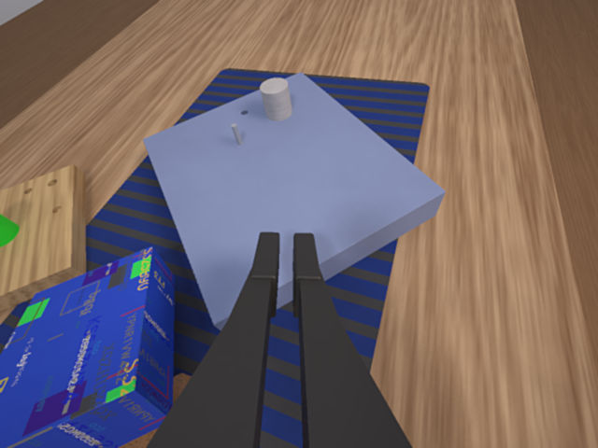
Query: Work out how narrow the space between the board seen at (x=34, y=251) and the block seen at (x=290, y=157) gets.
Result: around 3 inches
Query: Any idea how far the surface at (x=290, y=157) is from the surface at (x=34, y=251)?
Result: around 8 inches
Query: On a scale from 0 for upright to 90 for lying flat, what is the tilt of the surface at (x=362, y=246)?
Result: around 0°
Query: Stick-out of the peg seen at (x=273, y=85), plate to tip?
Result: around 1 inch
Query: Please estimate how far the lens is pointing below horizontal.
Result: around 55°
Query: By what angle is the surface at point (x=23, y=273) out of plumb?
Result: around 90°
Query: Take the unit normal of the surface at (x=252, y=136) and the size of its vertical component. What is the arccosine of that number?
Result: around 0°
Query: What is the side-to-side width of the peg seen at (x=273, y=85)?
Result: around 1 inch
